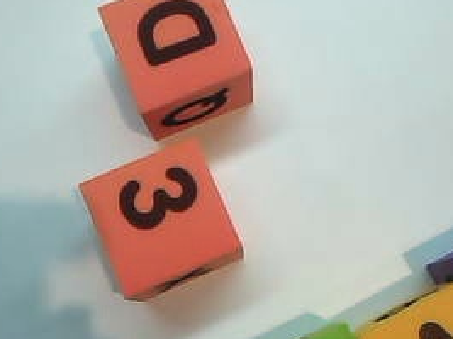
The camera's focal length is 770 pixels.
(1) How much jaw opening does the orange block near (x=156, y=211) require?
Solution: 1.9 in
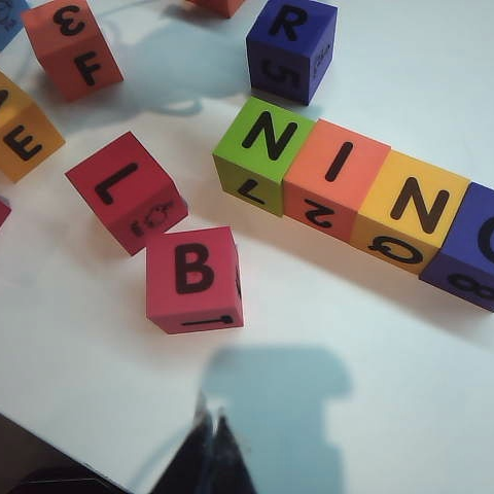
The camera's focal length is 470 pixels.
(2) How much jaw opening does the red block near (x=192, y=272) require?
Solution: 2.1 in
